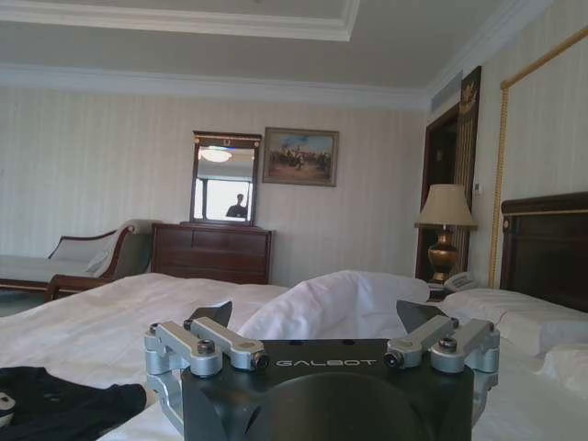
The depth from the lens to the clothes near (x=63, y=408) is 64.5cm.
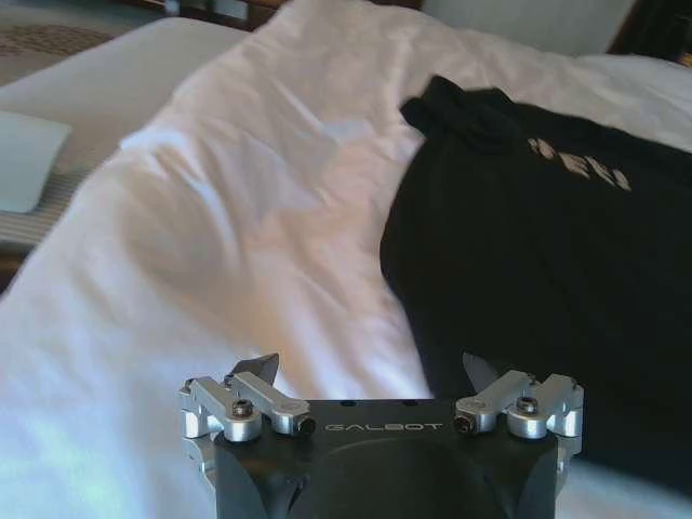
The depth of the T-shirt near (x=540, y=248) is 41.0cm.
